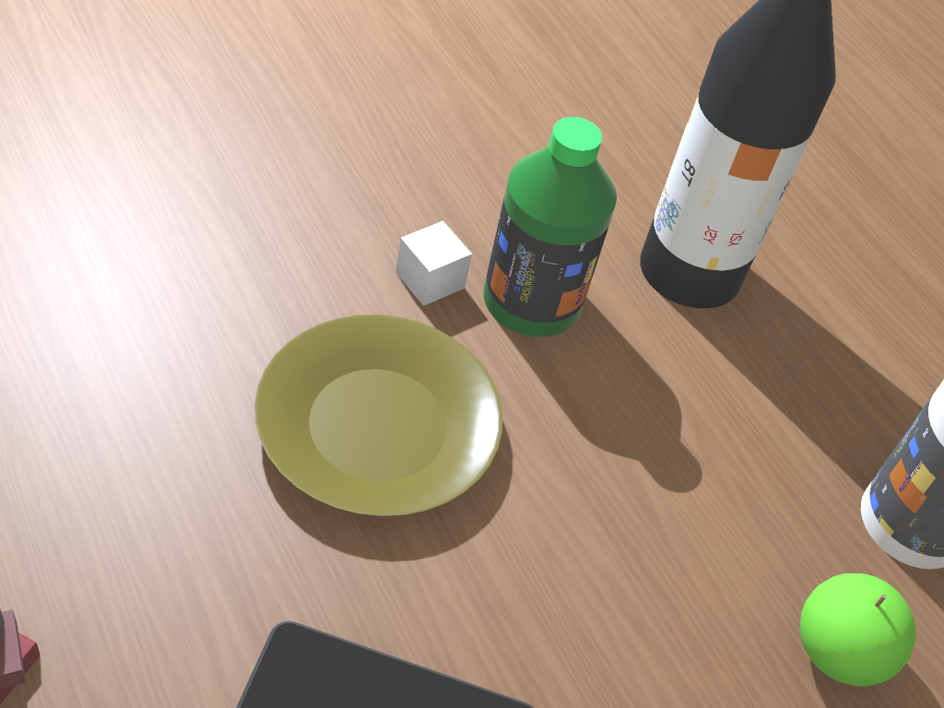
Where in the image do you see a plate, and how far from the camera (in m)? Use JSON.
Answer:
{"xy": [378, 415], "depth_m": 0.782}

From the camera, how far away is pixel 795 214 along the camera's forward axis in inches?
37.87

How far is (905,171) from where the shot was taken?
101.4cm

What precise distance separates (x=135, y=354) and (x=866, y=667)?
47.1 cm

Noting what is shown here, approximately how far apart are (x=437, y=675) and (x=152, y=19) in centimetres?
59.4

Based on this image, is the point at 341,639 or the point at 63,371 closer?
the point at 341,639

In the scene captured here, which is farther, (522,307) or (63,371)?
(522,307)

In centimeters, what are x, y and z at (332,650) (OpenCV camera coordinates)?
(-7.5, 16.0, 67.5)

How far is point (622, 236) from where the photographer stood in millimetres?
920

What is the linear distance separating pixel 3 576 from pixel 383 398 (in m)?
0.24

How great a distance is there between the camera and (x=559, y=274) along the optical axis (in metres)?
0.80

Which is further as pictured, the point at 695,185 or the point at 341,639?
the point at 695,185

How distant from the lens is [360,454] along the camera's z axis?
762mm

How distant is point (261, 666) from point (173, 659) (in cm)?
4.8

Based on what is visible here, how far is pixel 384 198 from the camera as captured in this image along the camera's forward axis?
35.78 inches

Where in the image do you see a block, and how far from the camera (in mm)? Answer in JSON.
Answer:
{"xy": [433, 263], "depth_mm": 828}

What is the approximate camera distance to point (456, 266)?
0.84m

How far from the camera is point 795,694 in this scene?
2.319 feet

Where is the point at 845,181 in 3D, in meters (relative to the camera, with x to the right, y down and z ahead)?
(0.297, -0.137, 0.995)
